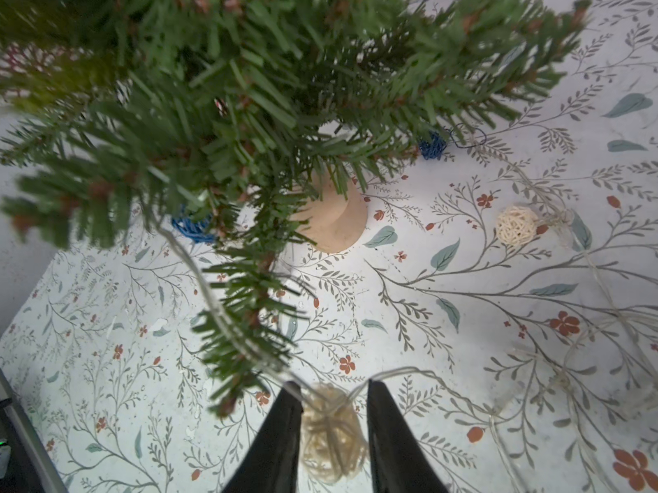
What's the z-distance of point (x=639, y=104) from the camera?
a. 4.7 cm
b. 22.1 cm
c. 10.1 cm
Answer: b
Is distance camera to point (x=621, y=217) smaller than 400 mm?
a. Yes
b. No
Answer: a
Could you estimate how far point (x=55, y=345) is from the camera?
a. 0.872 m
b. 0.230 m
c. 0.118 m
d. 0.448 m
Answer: d
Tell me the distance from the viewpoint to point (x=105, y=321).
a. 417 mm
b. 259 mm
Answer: a
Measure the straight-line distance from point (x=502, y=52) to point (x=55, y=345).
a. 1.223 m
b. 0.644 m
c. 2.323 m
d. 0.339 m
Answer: b
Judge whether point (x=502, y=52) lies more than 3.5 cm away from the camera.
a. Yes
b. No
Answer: a
